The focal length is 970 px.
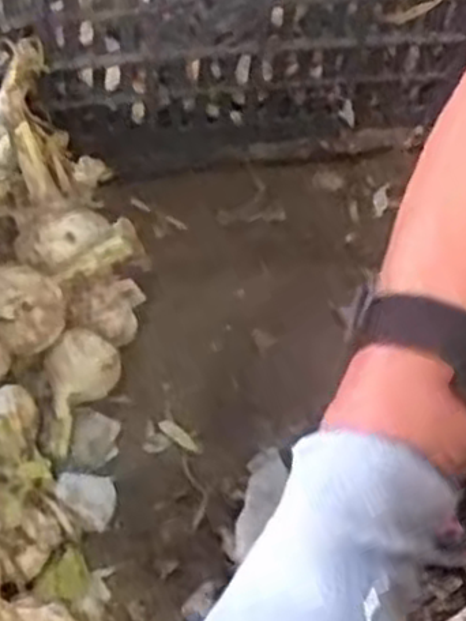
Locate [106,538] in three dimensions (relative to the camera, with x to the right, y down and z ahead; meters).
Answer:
(-0.066, 0.118, 0.523)

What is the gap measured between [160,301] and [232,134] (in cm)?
14.0

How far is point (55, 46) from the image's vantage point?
60.4 centimetres

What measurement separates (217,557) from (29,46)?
31.0 cm

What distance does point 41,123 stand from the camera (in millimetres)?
615

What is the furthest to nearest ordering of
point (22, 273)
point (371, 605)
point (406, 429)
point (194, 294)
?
point (194, 294), point (22, 273), point (406, 429), point (371, 605)

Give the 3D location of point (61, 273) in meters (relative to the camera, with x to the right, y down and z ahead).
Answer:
(-0.093, -0.021, 0.534)

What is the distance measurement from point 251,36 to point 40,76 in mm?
141

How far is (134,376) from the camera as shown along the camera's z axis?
62.0 cm

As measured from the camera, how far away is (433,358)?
31.8 cm

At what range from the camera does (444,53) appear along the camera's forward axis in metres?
0.68

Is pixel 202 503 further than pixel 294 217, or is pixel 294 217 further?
pixel 294 217

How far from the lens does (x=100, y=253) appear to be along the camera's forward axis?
1.753ft

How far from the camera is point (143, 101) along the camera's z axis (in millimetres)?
648

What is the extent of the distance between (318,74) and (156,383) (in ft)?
0.79

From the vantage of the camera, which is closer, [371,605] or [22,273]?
[371,605]

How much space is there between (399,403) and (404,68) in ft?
1.38

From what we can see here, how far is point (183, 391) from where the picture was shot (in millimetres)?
579

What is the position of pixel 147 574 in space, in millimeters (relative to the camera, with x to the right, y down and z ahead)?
(-44, 134, 515)

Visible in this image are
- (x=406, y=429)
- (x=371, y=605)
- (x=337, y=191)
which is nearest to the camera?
(x=371, y=605)

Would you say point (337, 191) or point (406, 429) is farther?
point (337, 191)

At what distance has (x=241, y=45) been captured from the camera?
63.5cm

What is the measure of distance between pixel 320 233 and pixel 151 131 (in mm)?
138
